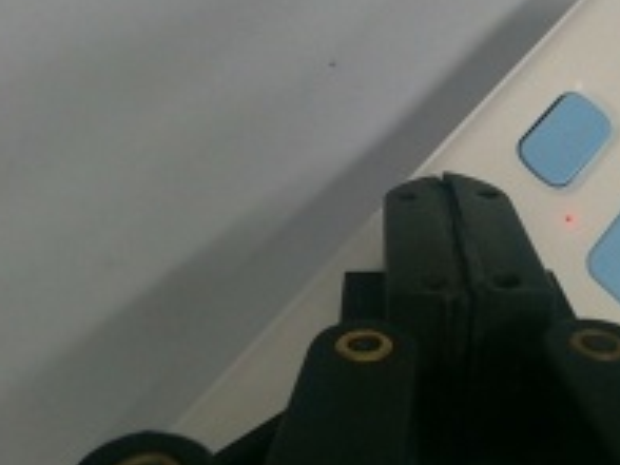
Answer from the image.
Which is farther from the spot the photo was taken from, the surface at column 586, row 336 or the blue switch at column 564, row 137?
The farther one is the blue switch at column 564, row 137.
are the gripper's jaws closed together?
yes, the two jaws are pressed together with just a thin seam between them.
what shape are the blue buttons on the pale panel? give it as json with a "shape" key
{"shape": "rounded rectangle"}
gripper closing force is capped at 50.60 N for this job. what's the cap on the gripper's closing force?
the closing force is capped at 50.60 N.
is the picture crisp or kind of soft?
it's kind of soft and low-res, with grainy detail in the darker parts.
